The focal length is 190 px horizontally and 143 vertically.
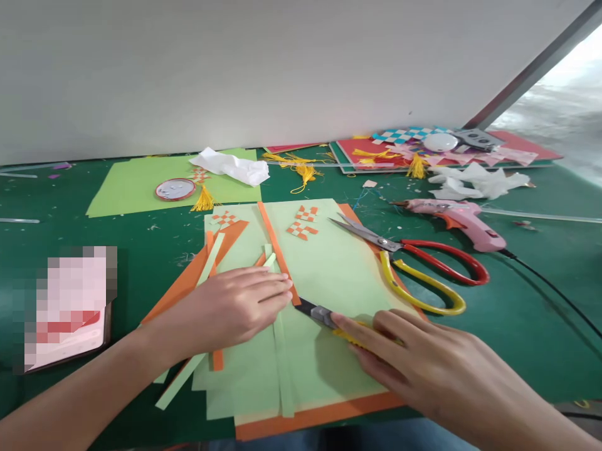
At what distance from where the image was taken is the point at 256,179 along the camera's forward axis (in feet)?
1.17

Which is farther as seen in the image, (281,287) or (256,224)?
(256,224)

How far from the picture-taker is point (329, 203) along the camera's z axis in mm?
352

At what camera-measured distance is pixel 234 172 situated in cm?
36.3

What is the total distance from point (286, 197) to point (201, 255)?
19.5 cm

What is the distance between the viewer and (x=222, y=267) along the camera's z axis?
242mm

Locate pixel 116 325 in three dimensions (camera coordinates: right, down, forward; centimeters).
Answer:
(-20.3, 14.7, 17.7)

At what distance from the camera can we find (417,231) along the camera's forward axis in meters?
0.33

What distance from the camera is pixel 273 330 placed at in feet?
0.67

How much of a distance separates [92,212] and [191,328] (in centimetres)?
32.9

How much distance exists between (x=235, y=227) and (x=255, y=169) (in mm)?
169

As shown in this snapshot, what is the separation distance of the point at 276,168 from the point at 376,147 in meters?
0.23

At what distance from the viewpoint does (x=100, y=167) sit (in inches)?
13.60

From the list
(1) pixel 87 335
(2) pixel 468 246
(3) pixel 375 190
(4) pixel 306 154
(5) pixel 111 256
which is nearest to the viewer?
(1) pixel 87 335

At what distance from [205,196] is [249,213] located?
3.85 inches

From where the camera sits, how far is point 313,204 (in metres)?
0.34

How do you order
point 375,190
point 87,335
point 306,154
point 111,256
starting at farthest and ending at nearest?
point 306,154 > point 375,190 > point 111,256 > point 87,335

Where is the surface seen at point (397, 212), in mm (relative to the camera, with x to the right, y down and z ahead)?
(152, -29, 358)

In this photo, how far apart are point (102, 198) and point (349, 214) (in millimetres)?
443

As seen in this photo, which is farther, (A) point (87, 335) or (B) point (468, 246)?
(B) point (468, 246)

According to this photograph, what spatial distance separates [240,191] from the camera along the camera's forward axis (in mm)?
350

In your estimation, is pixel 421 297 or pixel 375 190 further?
pixel 375 190

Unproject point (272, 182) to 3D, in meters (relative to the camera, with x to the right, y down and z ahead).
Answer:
(-0.059, -0.112, 0.377)
